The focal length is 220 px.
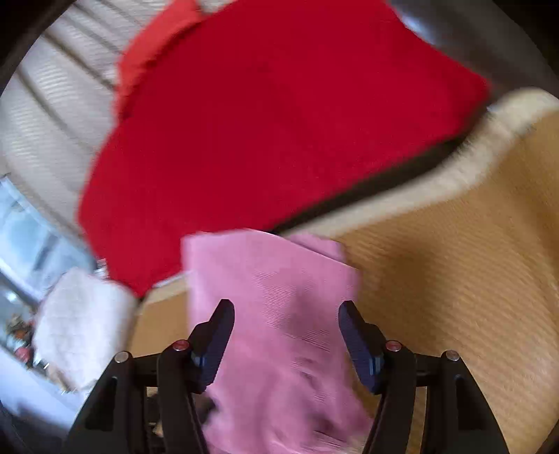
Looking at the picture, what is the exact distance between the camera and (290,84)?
34.2cm

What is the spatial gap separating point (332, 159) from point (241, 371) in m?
0.366

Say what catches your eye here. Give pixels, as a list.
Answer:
- pink garment [279, 314]
- white fluffy cloth [80, 314]

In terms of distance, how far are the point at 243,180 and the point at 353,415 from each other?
1.449 feet

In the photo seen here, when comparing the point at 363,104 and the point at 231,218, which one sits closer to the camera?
the point at 363,104

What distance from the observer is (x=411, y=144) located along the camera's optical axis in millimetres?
318

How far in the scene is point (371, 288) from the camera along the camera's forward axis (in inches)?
9.62

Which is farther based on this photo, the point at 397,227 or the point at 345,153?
the point at 345,153

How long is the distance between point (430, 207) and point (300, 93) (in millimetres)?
309

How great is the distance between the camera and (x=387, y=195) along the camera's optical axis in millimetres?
307

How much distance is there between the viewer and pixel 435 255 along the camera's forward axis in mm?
217

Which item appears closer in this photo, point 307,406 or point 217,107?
point 307,406

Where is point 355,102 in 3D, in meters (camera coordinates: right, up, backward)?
(0.133, 0.263, -0.328)

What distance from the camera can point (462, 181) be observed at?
9.28 inches

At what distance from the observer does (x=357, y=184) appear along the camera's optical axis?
1.184 ft

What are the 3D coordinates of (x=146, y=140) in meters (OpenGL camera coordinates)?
(-0.373, 0.279, -0.453)

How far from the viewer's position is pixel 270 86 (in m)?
0.351

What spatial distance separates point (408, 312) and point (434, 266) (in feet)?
0.211
